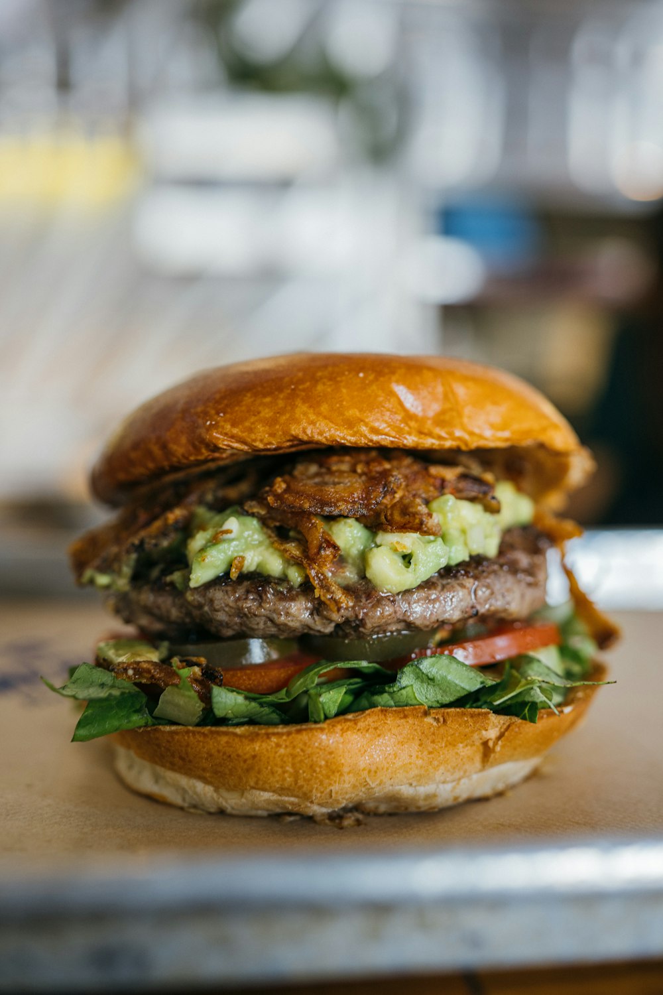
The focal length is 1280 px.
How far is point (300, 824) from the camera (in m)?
0.28
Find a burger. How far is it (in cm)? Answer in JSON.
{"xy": [336, 589], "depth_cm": 27.7}
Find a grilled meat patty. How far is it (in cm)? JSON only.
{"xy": [361, 610], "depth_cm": 28.0}
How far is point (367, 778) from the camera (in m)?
0.28
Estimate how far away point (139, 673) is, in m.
0.29
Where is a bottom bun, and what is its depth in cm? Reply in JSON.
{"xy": [344, 759], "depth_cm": 27.3}
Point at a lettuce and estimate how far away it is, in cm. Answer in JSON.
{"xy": [347, 692], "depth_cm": 28.2}
